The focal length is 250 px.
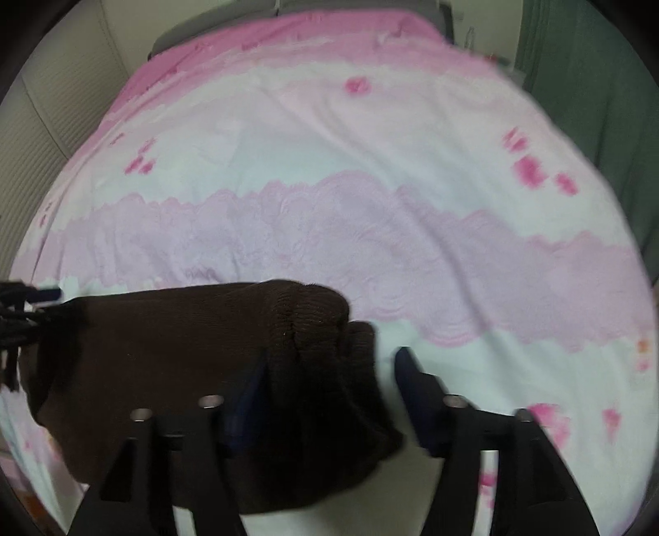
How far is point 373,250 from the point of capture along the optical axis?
0.19 meters

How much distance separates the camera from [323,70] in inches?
14.08

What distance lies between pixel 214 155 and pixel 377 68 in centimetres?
35.1

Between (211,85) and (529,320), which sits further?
(211,85)

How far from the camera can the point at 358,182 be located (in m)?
0.21

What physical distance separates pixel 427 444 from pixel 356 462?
62 millimetres

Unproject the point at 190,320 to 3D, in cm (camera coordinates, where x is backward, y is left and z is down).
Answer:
(-14.6, 9.3, 2.4)

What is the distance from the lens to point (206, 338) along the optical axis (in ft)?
0.46

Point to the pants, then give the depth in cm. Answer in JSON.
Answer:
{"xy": [185, 351], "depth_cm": 14.2}

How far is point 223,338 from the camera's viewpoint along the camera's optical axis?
0.455 feet

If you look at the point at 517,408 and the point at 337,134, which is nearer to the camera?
the point at 517,408

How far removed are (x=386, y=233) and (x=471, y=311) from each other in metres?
0.09

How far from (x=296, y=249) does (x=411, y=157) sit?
14.9 centimetres

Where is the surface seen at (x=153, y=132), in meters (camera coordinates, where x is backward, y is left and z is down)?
(-0.340, 0.355, -0.300)

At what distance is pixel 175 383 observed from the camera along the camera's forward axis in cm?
13.8

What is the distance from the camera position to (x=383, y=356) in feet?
0.55

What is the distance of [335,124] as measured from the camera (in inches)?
10.26

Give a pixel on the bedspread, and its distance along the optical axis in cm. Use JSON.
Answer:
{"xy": [350, 186], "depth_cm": 21.2}

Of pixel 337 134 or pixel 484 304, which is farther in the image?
pixel 337 134

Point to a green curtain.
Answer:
[585, 74]
